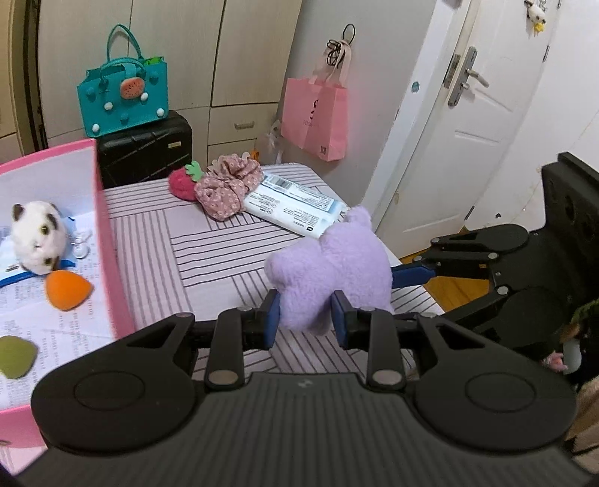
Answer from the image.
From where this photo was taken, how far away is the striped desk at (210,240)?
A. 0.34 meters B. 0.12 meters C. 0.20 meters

A

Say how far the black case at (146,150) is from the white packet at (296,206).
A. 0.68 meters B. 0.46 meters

A

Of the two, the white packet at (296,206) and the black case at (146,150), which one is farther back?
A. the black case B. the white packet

A

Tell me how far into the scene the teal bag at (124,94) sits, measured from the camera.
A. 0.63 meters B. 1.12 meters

A

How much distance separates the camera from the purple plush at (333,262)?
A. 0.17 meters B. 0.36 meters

A

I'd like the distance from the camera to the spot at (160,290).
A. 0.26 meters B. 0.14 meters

A

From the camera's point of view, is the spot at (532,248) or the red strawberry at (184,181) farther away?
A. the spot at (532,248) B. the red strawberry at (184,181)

B

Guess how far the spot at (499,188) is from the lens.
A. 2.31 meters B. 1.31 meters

B

